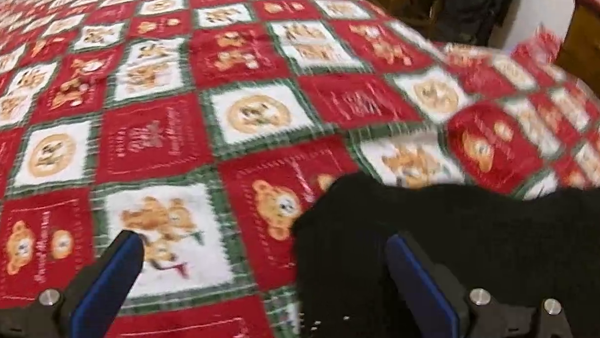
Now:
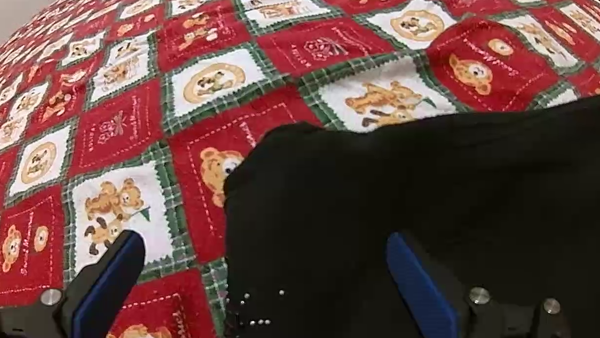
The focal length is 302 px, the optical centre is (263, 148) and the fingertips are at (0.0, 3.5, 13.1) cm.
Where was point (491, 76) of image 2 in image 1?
[492, 156]
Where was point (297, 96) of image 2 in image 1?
[341, 146]
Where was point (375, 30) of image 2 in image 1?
[402, 94]
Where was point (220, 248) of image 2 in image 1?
[282, 278]
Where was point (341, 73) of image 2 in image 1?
[380, 133]
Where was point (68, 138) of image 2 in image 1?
[89, 136]
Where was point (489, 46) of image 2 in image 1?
[494, 128]
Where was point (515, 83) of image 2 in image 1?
[510, 164]
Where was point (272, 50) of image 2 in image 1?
[313, 94]
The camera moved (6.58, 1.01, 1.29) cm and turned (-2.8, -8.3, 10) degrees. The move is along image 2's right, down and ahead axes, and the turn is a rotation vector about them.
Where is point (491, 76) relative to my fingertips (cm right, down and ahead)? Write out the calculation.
In image 1: (492, 156)
Lens distortion: too large to triangulate
Depth by eye ≈ 16.5 cm
Right of the camera ≈ 16.2 cm
Down from the camera ≈ -5.1 cm
Offset = (right, down, depth) − fingertips = (16.2, -5.1, 16.5) − (0.0, 3.5, 13.1) = (16.2, -8.6, 3.4) cm
Between the fingers? no
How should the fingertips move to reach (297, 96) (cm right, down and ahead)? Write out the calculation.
In image 1: (341, 146)
Lens distortion: small
With the camera's turn undone = (341, 146) rotated by (2.8, 8.3, -10) degrees = (387, 113)
Disparity in x = 387 − 297 = 90 px
Pixels from centre = 387 − 263 = 124 px
Depth = (focal length × move right − pixels from centre × move ahead) / disparity = (302 × 6.58 − 124 × 1.29) / 90 = (1987.16 − 159.96) / 90 = 1827.2 / 90 = 20.3 cm
Right of the camera = (x − centre x) × depth / focal length = (297 − 263) × 20.3 / 302 = 2.3 cm
Down from the camera = (y − centre y) × depth / focal length = (96 − 148) × 20.3 / 302 = -3.5 cm
Offset = (right, down, depth) − fingertips = (2.3, -3.5, 20.3) − (0.0, 3.5, 13.1) = (2.3, -7.0, 7.2) cm
Between the fingers? no
